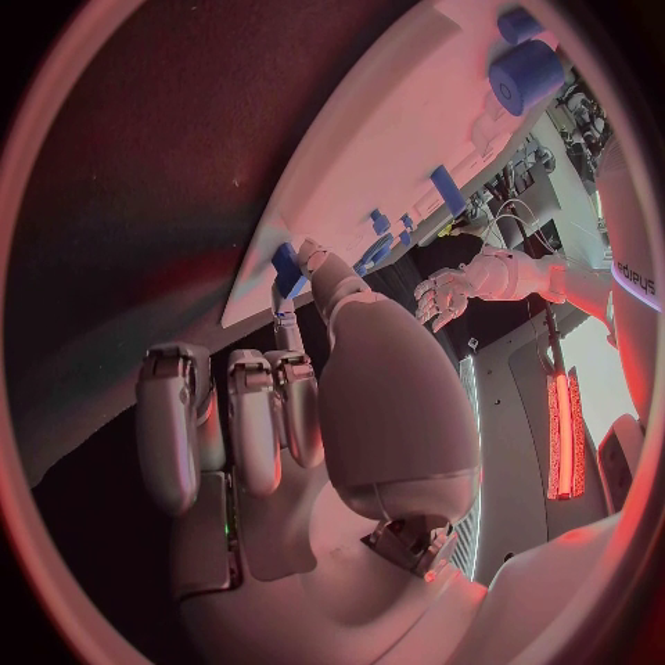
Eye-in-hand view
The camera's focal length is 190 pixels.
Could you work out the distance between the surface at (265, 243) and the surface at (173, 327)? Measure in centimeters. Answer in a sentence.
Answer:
In the real scene, the surface at (265, 243) and the surface at (173, 327) are separated by 8.6 centimeters, point to point.
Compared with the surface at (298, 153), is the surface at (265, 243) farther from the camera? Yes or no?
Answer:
yes
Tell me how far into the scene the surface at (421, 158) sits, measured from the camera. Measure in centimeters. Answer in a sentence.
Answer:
Along the camera's viewing axis, the surface at (421, 158) is 9.6 centimeters out.
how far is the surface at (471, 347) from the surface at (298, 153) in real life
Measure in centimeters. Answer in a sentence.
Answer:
The surface at (471, 347) lies at a distance from the surface at (298, 153) of about 361.1 centimeters.
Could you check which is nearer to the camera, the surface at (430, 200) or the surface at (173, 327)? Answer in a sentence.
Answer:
Looking at the surface at (430, 200) and the surface at (173, 327), what sits nearer the lens is the surface at (173, 327).
